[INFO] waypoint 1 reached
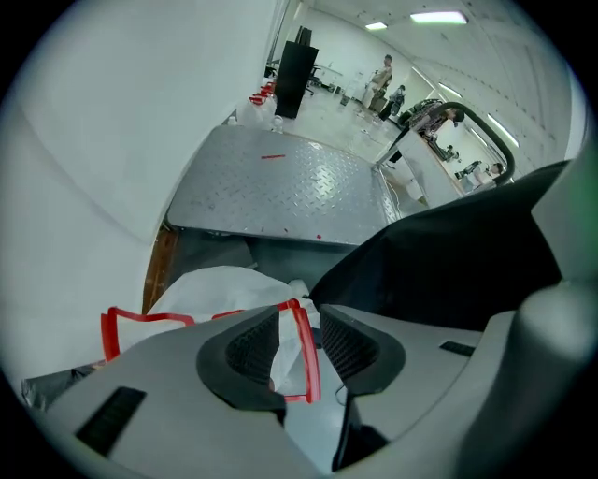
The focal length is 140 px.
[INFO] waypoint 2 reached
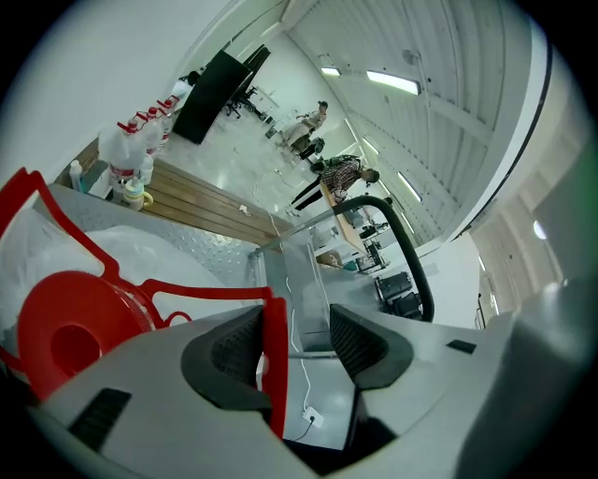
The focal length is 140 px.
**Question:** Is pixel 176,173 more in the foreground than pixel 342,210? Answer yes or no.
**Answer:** no

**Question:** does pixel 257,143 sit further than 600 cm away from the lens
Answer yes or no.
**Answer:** no

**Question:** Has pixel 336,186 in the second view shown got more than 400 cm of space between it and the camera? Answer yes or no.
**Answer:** no

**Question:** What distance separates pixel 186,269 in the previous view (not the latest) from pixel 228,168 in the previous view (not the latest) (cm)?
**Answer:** ~45.8 cm

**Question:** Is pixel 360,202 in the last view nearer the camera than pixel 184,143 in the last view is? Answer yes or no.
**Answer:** yes

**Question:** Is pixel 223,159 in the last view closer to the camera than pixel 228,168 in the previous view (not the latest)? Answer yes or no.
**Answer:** no

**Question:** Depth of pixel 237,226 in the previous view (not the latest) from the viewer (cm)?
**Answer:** ~46.7 cm

